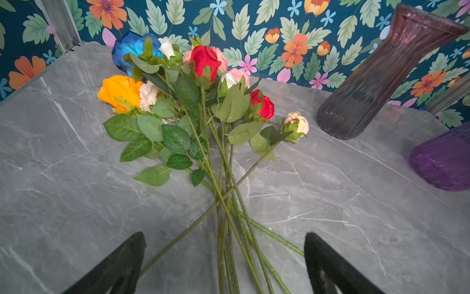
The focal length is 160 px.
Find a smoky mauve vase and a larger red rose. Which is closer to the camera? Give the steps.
Smoky mauve vase: pixel (420, 31), depth ≈ 23.5 cm
Larger red rose: pixel (203, 55), depth ≈ 27.1 cm
Compare the depths: 23.5 < 27.1
Closer: smoky mauve vase
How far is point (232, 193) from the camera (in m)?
0.228
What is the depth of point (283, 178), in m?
0.279
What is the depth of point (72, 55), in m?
0.373
